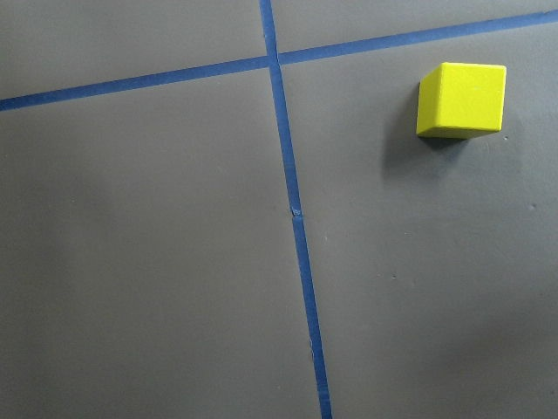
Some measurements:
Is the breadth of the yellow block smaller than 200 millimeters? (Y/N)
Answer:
Y
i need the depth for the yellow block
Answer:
298 millimeters
